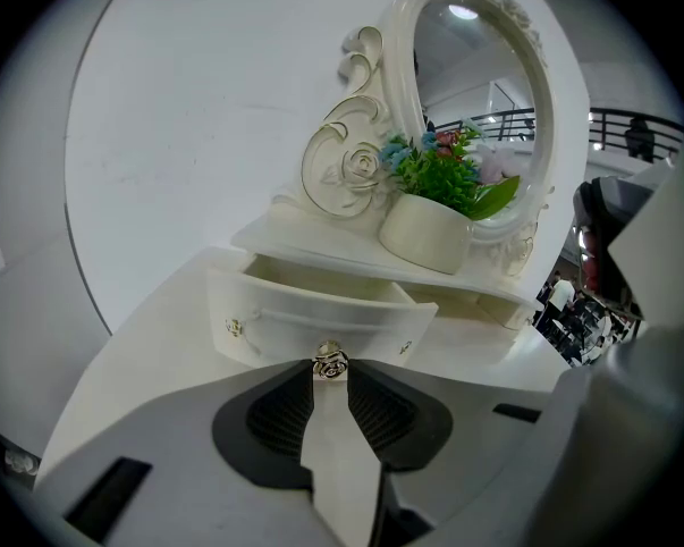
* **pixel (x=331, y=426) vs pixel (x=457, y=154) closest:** pixel (x=331, y=426)
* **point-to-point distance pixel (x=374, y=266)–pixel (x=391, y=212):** 0.107 m
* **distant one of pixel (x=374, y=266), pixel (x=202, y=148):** pixel (x=202, y=148)
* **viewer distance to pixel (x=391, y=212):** 0.225 m
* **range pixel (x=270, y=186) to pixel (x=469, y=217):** 0.286 m
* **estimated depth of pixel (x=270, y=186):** 0.237 m
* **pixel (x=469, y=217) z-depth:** 0.189 m
